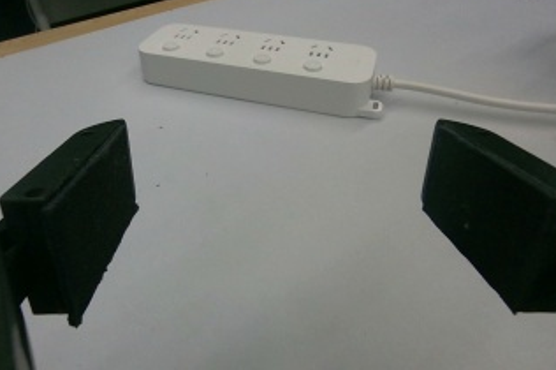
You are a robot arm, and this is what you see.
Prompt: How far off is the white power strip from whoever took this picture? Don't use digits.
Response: Thirty centimetres.

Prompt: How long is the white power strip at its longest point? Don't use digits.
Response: Twenty centimetres.

